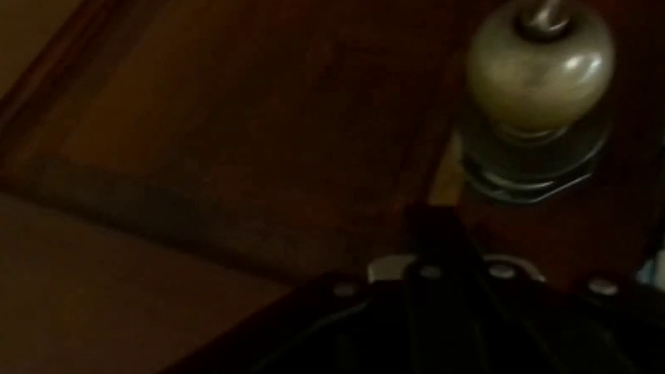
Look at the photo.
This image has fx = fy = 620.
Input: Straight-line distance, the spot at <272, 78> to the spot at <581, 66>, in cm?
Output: Roughly 19.6 cm.
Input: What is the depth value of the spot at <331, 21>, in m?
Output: Roughly 0.384 m.
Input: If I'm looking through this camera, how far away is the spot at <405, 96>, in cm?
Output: Roughly 33.6 cm.
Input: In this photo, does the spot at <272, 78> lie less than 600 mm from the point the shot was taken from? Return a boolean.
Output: True
